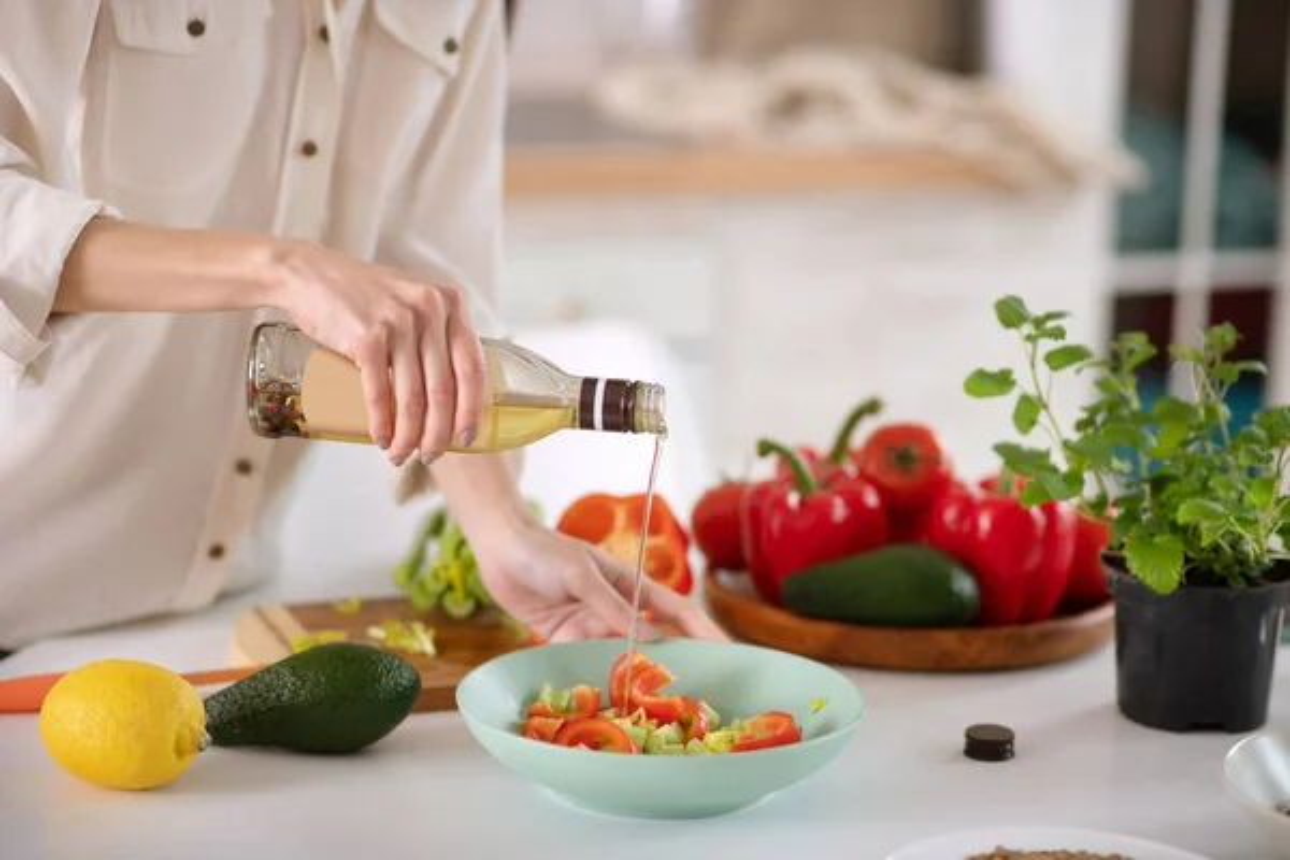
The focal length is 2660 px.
### depth of the avocado seen at 317,701
approximately 1.45 m

### What distance separates the wooden tray seen at 906,641 from the light blue bowl seen at 663,772?
approximately 0.32 m

### I wonder if the lemon is further away from the camera than the wooden tray seen at 906,641.
no

### How far does the light blue bowl lie from the point of view of this shot?
approximately 1.35 m

### delta depth point 435,97 vs point 1217,583?
approximately 0.25 m

### What's the depth to the red bell pepper seen at 813,521?
approximately 1.70 m

### Could you estimate how far point 822,592 is from the camera?
approximately 1.65 m

